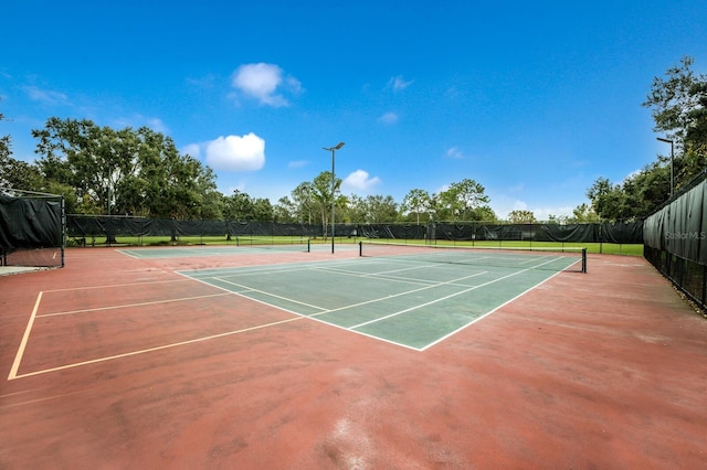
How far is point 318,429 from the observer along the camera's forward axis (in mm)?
2770

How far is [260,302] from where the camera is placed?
755cm

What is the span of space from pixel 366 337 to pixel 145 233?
30023mm

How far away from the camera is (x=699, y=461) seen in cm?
241

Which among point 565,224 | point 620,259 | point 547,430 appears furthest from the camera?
point 565,224

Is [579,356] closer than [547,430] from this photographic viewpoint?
No

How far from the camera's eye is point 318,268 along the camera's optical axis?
14.0 metres

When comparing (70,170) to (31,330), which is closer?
(31,330)

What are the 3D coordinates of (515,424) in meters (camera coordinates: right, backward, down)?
(1.43, -2.86, 1.68)

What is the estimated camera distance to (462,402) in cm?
322

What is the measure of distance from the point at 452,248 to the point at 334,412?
27.8 metres

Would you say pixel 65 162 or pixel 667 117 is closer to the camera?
pixel 667 117

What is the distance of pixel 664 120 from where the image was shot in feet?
71.8

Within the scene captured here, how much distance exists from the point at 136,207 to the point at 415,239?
33.4 metres

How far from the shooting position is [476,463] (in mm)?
2373

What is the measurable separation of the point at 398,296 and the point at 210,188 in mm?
61952

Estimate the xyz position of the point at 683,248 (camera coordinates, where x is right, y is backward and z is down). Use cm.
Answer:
(776, -759, 32)

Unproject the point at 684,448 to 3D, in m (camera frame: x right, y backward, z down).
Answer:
(2.63, -2.56, 1.70)

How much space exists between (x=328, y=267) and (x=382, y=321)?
340 inches

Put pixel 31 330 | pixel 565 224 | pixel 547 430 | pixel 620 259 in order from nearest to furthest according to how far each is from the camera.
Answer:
pixel 547 430 → pixel 31 330 → pixel 620 259 → pixel 565 224

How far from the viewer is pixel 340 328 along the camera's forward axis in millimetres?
5605

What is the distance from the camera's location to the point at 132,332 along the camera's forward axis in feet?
17.6

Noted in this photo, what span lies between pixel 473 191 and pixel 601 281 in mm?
64744
